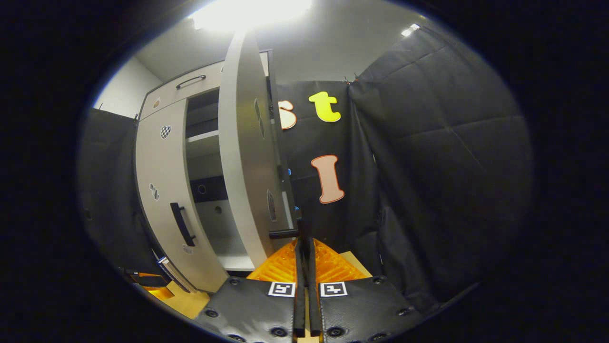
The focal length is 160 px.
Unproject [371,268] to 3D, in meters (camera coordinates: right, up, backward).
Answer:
(0.452, -0.718, -0.784)

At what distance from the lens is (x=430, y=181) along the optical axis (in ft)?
1.571

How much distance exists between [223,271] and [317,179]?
673 millimetres

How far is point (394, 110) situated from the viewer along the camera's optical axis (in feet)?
1.922

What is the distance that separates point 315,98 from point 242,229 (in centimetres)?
97.8

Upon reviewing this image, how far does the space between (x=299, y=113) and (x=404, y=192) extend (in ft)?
2.518

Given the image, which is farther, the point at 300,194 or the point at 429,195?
the point at 300,194

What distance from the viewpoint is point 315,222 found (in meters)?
0.844

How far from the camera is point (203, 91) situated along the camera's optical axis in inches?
11.70

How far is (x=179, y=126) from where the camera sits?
29.3 cm

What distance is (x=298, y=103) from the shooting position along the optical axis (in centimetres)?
85.0

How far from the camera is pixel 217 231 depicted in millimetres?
491

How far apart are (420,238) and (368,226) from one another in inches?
14.04

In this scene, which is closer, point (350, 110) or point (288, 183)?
point (288, 183)

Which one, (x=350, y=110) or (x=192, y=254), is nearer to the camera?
(x=192, y=254)

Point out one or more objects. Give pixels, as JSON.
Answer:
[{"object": "dark bar-shaped door handle", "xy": [283, 234]}]

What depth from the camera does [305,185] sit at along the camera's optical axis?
82.9cm

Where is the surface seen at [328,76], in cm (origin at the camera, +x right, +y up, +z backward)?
(17.0, 83.5, -91.5)
